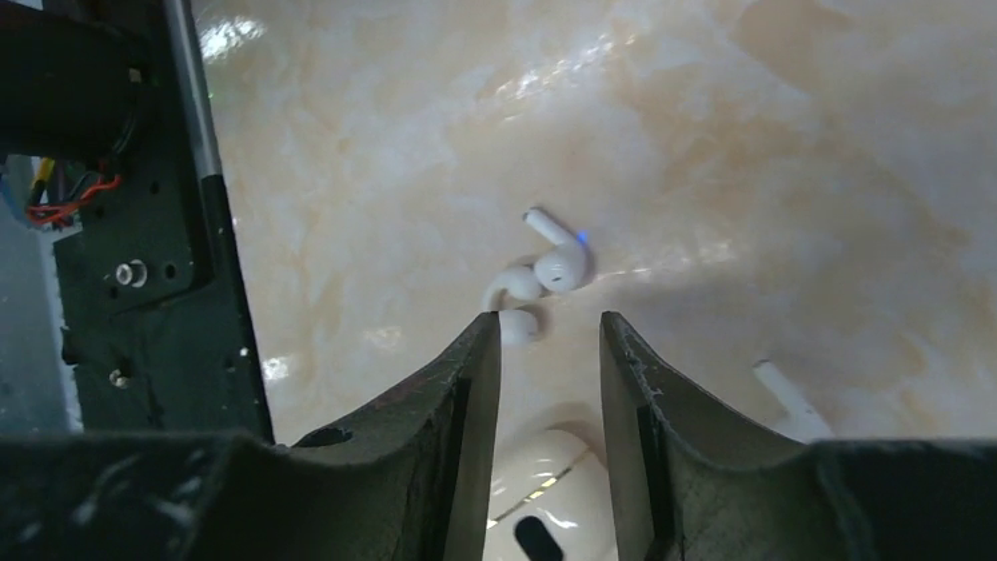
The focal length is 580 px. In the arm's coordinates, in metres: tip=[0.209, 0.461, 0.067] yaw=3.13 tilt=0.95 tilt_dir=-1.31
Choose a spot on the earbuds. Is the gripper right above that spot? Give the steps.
Earbuds: pixel (541, 273)
Going straight down, the gripper lands at: (606, 308)
Error right in the picture ≈ -0.021 m
Error up in the picture ≈ 0.012 m
Picture right, in the arm's axes = (cos(yaw), sin(yaw)) = (cos(3.13), sin(3.13)) = (-1.000, 0.012)
Picture up, in the arm's axes = (-sin(yaw), cos(yaw)) = (-0.012, -1.000)
Move = error right * picture right + error up * picture up = -0.021 * (-1.000, 0.012) + 0.012 * (-0.012, -1.000) = (0.021, -0.012) m
Target = tip + move = (0.209, 0.461) + (0.021, -0.012) = (0.230, 0.449) m
Length of the move = sqrt(0.021^2 + (-0.012)^2) = 0.024 m
Lined up (within 0.02 m)? 0.024 >= 0.02, so no
